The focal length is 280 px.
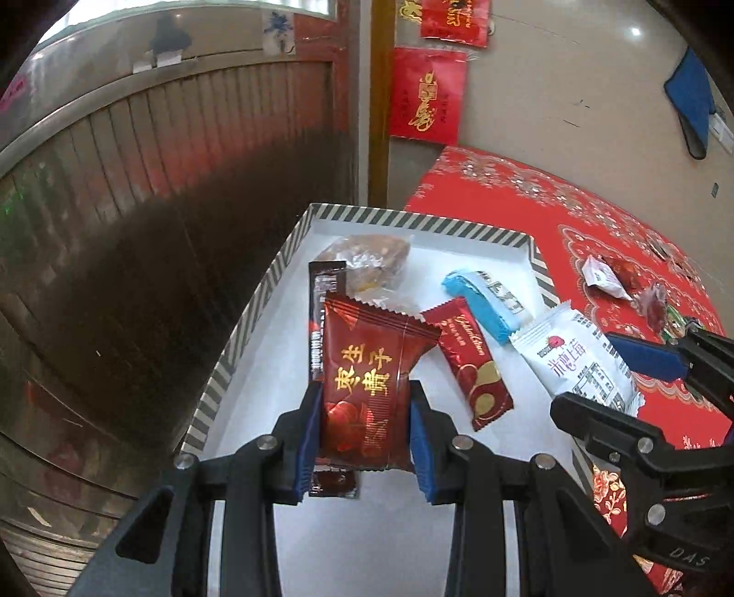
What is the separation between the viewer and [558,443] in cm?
14.1

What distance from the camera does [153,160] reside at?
7.51 inches

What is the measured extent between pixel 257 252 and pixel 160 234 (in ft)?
0.606

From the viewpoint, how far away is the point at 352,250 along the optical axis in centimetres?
20.5

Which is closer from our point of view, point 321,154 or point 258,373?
point 258,373

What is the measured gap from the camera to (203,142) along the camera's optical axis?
0.783ft

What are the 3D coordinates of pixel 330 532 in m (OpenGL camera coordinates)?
(-0.017, -0.113, -0.115)

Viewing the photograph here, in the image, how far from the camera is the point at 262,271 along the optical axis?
1.444 feet

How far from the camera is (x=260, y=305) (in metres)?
0.185

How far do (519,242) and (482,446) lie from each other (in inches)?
9.13

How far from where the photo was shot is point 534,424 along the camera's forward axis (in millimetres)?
152

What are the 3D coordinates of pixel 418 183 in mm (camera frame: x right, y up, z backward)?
(153, 366, -706)

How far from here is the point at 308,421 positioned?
8.8cm

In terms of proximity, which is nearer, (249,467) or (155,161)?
(249,467)

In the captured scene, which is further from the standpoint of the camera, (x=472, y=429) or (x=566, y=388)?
(x=472, y=429)

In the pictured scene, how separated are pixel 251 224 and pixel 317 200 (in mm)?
200

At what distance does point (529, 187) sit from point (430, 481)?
0.551m
